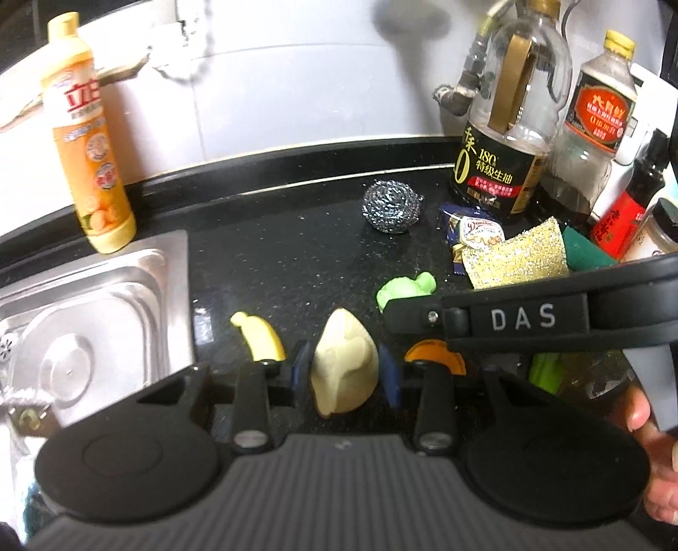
How far is pixel column 361, row 414 from me, looking through this camera in centimetres? Round it. Return JSON.
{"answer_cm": 19}
How far is the blue cookie wrapper at column 470, row 233 from me, looking through this camera in centimetres? Round it. Return JSON.
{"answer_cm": 29}
How far is the steel sink at column 84, row 321 from me, looking through this camera in centimetres? Round it. Return JSON.
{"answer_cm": 22}
